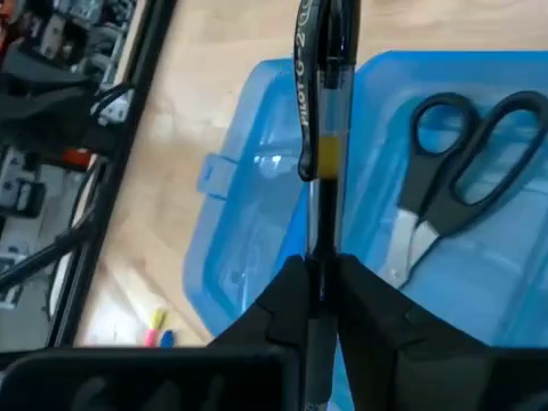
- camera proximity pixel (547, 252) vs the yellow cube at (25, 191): Not in this picture
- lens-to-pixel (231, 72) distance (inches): 15.2
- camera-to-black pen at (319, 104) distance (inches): 3.5
